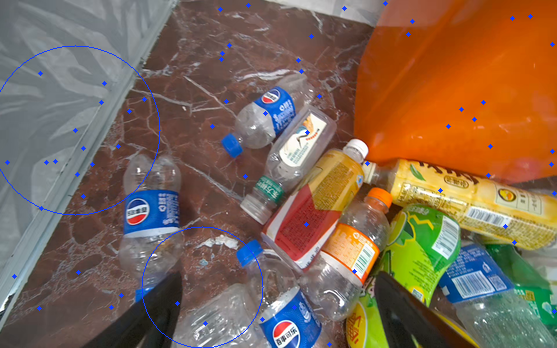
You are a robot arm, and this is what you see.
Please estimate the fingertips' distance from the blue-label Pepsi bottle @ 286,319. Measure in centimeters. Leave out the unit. 13
